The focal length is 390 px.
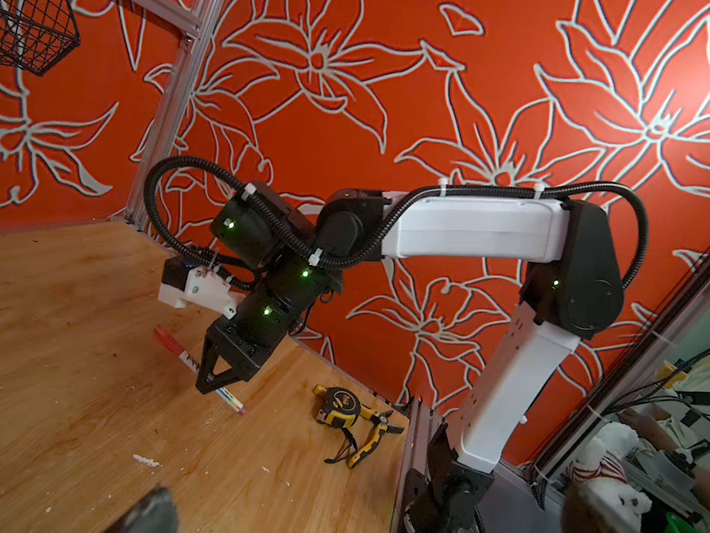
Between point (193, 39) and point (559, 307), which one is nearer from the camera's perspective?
point (559, 307)

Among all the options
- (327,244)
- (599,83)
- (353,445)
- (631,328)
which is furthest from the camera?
(631,328)

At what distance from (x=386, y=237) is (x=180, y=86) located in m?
0.657

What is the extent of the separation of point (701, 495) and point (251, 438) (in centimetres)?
135.4

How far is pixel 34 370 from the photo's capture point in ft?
1.470

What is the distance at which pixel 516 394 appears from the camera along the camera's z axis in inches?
16.88

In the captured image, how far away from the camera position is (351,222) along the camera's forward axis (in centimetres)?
36.0

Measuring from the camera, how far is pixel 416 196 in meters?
0.371

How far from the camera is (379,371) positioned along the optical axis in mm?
846

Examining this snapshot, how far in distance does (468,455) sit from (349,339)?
0.424 m

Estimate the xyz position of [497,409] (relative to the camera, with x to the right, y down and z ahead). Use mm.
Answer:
(165, 154, 437)

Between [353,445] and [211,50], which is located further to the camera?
[211,50]

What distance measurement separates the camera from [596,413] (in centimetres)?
72.5

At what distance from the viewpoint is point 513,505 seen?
69.4 centimetres

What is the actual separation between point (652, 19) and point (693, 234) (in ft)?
1.098

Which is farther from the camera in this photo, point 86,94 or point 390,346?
point 390,346

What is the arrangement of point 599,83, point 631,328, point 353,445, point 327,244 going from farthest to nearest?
point 631,328
point 599,83
point 353,445
point 327,244

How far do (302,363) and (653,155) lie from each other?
696 mm

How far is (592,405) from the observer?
0.733m

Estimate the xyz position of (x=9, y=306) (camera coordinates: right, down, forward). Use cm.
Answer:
(-44.1, 5.0, 50.3)

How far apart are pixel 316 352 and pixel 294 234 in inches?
21.07

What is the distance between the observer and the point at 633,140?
0.655m

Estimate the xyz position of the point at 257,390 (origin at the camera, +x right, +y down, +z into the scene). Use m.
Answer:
(-0.152, 0.183, 0.602)
